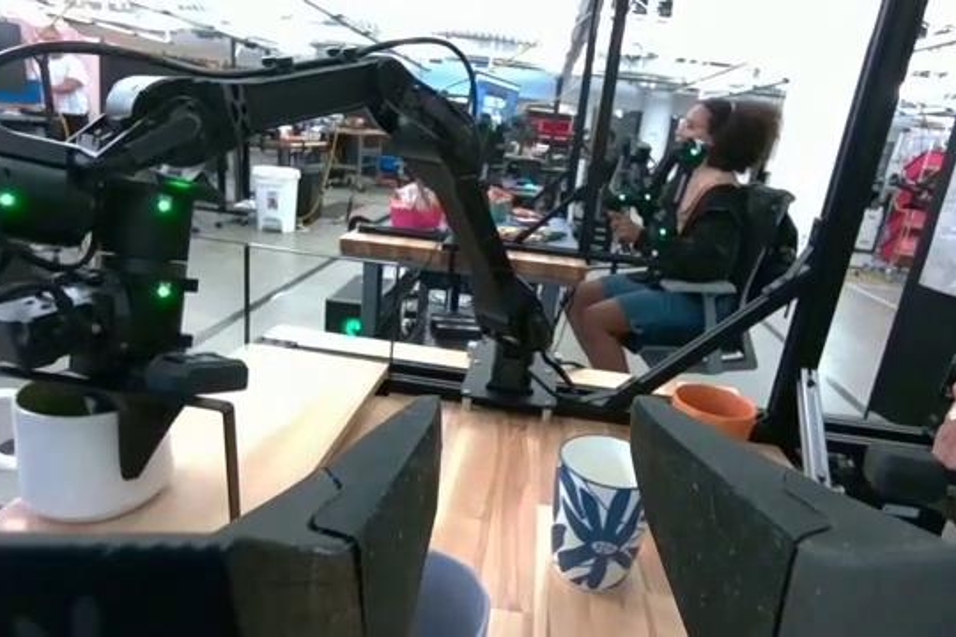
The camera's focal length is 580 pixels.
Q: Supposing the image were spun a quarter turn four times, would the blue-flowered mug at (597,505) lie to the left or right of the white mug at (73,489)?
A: right
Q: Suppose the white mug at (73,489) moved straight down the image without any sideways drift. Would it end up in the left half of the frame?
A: yes
